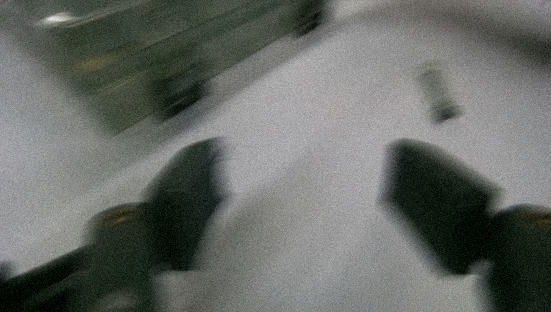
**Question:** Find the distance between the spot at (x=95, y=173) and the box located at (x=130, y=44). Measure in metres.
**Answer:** Looks like 0.061 m.

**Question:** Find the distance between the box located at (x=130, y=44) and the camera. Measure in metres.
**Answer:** The camera is 0.110 m from the box located at (x=130, y=44).

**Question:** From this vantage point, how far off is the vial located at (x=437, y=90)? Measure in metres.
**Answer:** 0.196 m.

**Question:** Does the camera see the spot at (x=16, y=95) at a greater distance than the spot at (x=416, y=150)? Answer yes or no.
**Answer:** Yes.

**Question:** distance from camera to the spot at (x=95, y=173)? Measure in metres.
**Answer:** 0.128 m.

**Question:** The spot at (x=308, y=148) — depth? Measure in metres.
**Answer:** 0.159 m from the camera.

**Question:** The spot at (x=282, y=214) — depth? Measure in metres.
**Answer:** It's about 0.136 m away.

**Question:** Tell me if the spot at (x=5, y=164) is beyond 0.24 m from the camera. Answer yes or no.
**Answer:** No.

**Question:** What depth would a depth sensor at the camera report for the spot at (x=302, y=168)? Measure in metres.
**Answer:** It's roughly 0.151 m from the lens.

